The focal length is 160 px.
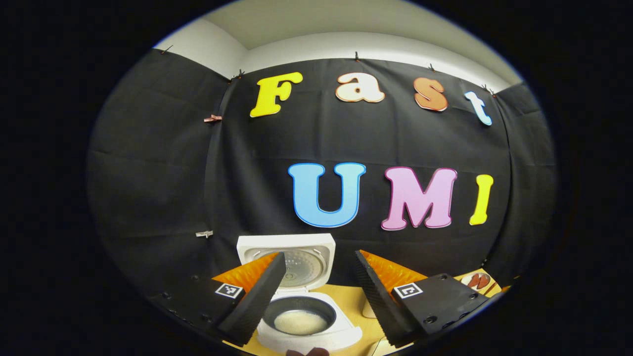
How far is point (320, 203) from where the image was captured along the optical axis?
2.226 ft

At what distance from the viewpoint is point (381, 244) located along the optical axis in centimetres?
61.0

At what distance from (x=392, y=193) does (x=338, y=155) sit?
296mm

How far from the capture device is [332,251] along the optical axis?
14.45 inches

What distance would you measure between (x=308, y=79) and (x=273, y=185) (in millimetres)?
668

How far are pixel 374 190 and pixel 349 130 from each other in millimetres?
314

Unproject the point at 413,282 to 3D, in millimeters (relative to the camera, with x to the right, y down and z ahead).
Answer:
(63, 75, 67)

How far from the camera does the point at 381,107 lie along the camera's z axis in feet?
2.05

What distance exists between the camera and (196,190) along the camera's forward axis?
0.67 m

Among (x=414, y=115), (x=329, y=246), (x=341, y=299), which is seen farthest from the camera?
(x=414, y=115)

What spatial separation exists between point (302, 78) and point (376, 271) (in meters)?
0.95

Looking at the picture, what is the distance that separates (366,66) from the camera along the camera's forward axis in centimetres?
64.0

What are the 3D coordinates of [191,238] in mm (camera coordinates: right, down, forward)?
(-663, 348, 592)

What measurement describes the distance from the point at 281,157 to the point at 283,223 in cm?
34.8

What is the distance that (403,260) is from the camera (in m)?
0.57

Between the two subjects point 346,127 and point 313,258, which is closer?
point 313,258

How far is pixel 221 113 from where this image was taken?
2.512 ft

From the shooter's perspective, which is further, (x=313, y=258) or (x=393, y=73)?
(x=393, y=73)

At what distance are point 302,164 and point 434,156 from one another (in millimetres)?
605

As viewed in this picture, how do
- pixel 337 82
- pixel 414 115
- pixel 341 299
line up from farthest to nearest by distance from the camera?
pixel 337 82
pixel 414 115
pixel 341 299

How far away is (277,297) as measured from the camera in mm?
357

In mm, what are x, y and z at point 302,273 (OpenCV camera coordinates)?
(-39, 295, 375)

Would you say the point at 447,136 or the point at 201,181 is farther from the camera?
the point at 201,181
